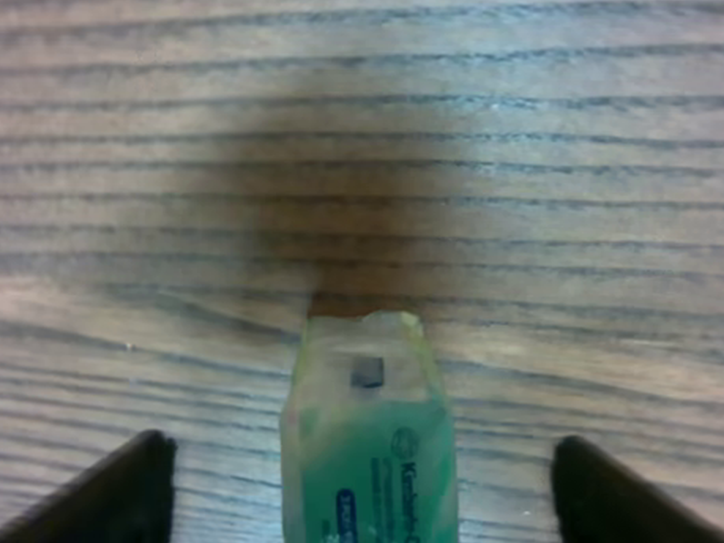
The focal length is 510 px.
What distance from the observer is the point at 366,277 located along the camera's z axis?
11.9 cm

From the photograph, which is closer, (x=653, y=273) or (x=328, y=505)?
(x=328, y=505)

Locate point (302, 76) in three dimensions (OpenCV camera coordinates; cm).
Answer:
(-1.3, -4.2, 11.1)

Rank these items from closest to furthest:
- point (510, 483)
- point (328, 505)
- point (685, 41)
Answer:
point (328, 505) → point (685, 41) → point (510, 483)

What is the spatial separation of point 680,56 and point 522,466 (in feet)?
0.329

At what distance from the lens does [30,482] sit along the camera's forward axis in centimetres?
13.5

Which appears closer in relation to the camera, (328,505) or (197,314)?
(328,505)

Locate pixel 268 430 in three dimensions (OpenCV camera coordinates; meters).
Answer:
(-0.023, 0.039, 0.128)

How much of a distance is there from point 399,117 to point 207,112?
43 mm

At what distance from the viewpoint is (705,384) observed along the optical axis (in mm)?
119

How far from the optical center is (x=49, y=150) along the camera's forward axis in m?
0.118

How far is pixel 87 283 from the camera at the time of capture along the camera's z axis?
0.405ft

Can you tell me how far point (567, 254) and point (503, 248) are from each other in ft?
0.048

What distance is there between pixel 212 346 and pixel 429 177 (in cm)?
6.5

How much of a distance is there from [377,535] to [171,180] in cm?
8.7

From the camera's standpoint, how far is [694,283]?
0.376 ft

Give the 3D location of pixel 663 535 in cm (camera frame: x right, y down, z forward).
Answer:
(3.8, 3.4, 6.3)

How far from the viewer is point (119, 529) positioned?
7.7 centimetres

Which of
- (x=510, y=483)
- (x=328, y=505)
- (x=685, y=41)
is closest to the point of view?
(x=328, y=505)

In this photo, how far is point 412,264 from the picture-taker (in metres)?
0.118

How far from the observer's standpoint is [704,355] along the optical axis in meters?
0.118

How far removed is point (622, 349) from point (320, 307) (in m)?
0.072
